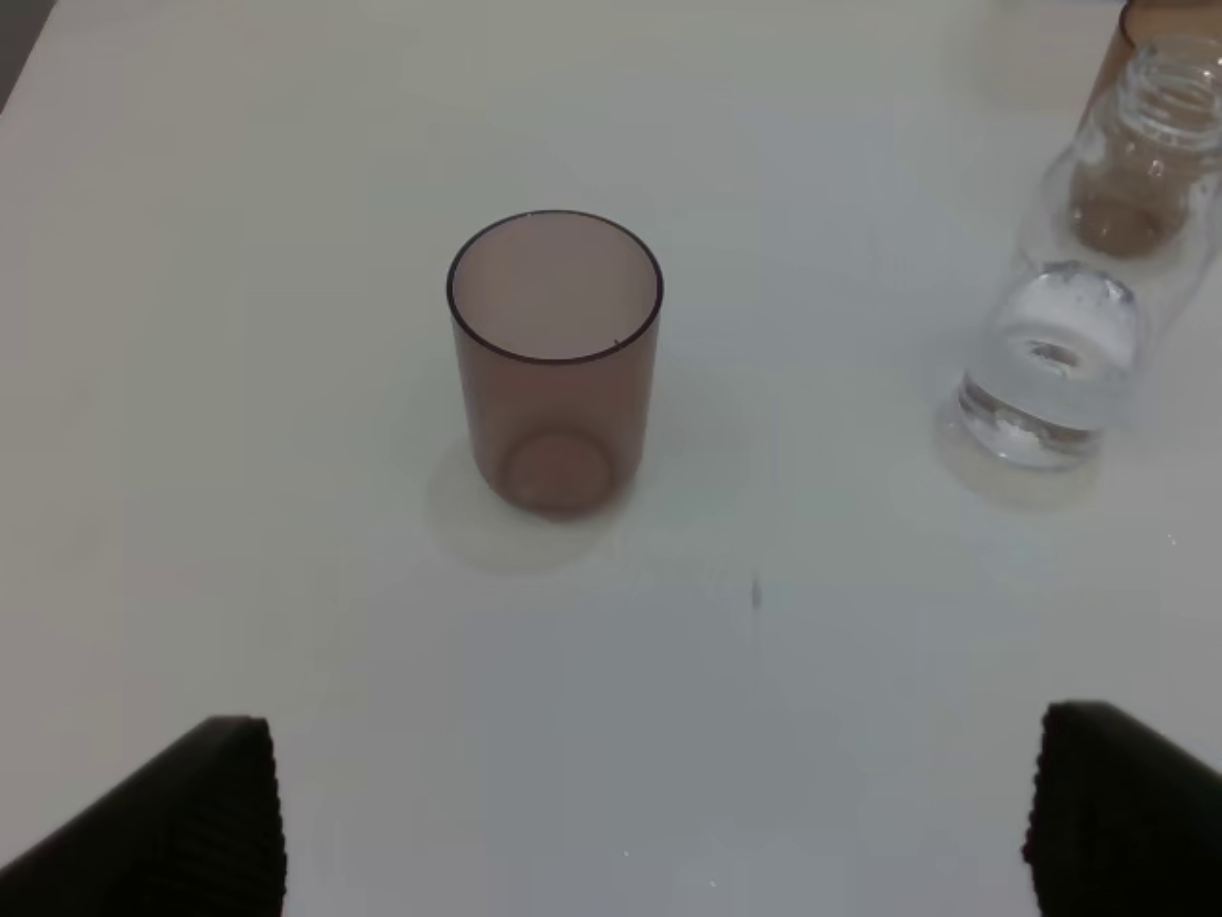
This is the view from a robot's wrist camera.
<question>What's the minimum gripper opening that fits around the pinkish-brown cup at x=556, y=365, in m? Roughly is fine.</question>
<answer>Approximately 0.06 m</answer>
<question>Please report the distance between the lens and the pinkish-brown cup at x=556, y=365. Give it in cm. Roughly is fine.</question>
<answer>Approximately 33 cm</answer>
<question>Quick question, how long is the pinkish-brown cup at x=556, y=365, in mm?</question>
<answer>Approximately 107 mm</answer>
